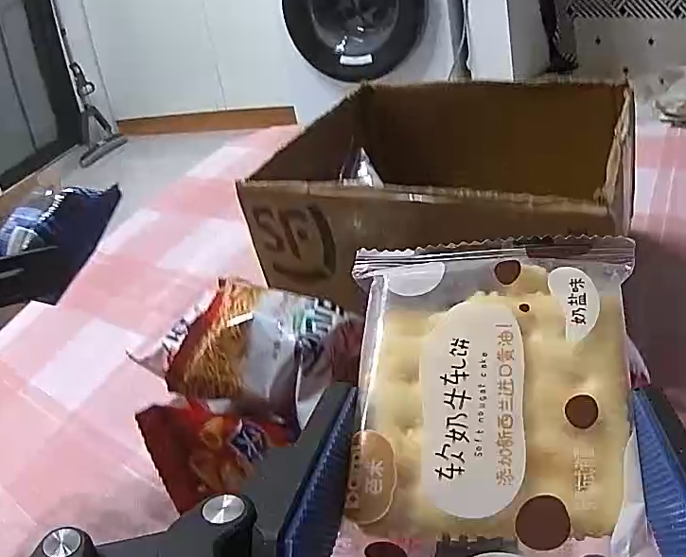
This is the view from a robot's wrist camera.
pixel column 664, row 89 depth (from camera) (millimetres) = 1828
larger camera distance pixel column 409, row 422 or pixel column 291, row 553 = pixel column 409, row 422
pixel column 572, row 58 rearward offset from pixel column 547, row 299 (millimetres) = 2017
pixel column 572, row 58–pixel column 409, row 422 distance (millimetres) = 2410
